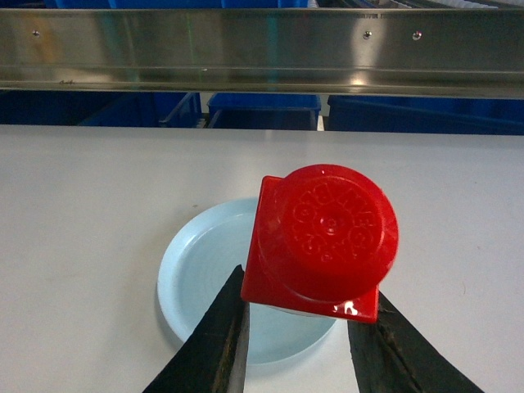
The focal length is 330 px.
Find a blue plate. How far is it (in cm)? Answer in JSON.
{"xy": [210, 246], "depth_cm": 34.8}
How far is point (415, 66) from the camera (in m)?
0.401
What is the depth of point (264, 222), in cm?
7.8
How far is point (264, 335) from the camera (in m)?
0.276
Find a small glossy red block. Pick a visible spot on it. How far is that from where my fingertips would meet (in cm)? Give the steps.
Where the fingertips would meet: at (297, 276), depth ≈ 10.1 cm
Small glossy red block: at (322, 250), depth ≈ 6.2 cm
Forward = object depth - fingertip depth = 6.2 - 10.1 = -3.9 cm
Right of the fingertips ≈ 0.1 cm
Down from the fingertips ≈ -1.4 cm
Total distance = sqrt(forward^2 + right^2 + down^2) = sqrt((-3.9)^2 + 0.1^2 + (-1.4)^2) = 4.1 cm
